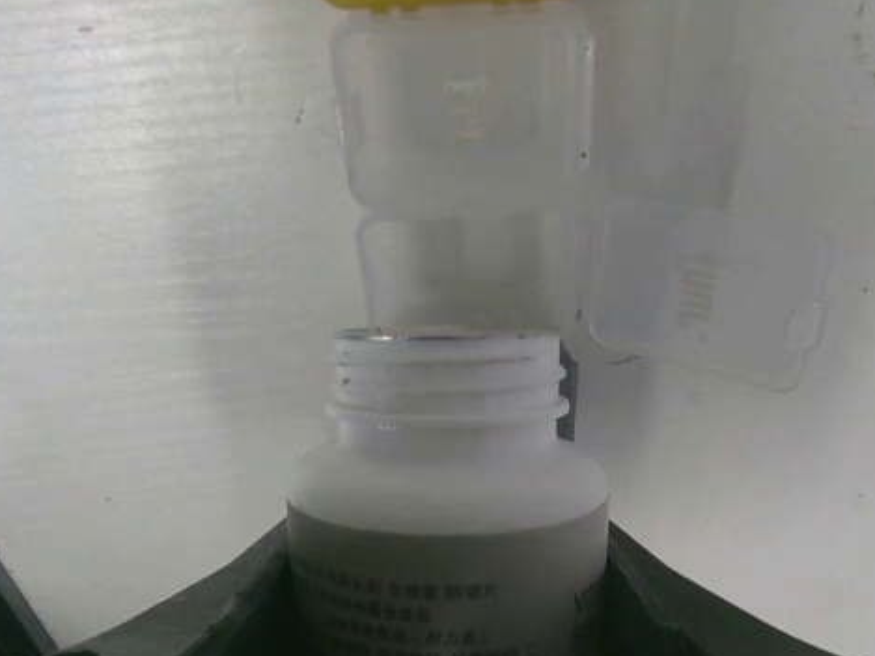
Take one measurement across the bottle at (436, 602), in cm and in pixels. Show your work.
Physical size ~ 4.4 cm
Edge pixels: (299, 602), (597, 602)
Apparent size = 597 - 299 = 298 px
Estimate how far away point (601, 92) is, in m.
0.132
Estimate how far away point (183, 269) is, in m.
0.149
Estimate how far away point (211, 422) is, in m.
0.171
